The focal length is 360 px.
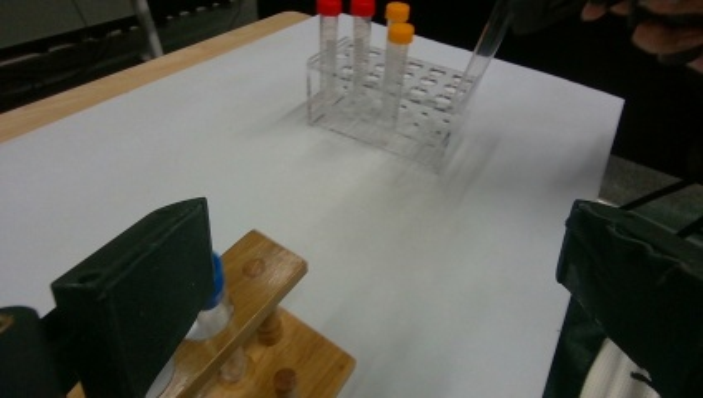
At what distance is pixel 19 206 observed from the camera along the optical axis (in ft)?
0.97

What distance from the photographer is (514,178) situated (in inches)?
13.96

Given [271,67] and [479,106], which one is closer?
[479,106]

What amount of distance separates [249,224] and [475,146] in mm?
249

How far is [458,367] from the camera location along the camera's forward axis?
0.22m

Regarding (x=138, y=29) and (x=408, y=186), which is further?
(x=138, y=29)

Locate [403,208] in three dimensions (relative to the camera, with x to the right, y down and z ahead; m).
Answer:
(0.046, 0.008, 0.318)

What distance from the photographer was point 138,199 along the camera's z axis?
1.008 ft

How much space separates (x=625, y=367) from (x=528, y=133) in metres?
0.27

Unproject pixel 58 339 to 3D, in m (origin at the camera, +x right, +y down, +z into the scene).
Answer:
(-0.045, 0.022, 0.055)

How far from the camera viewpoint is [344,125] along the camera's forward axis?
38.0 cm

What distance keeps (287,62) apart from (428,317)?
1.342 ft

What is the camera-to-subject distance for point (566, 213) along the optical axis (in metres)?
0.32

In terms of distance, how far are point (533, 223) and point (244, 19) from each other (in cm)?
239.9

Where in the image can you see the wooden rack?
(257, 330)

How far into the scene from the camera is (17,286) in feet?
0.80

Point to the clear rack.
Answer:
[390,116]

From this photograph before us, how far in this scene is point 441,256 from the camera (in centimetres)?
28.3

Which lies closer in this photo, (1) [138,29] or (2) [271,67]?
(2) [271,67]
